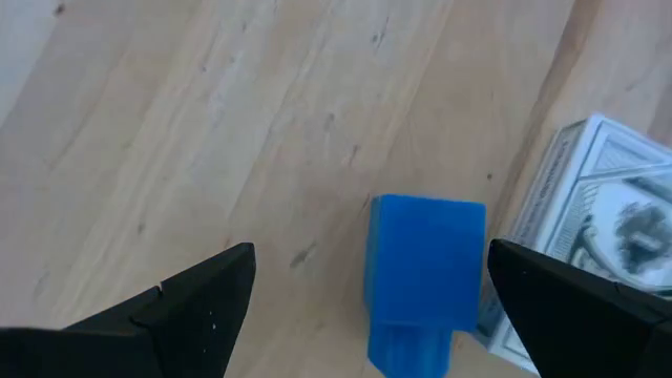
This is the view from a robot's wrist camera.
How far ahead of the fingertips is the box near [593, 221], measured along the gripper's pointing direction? About 1.1 cm along the axis.
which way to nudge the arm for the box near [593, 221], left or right Right, no doubt.
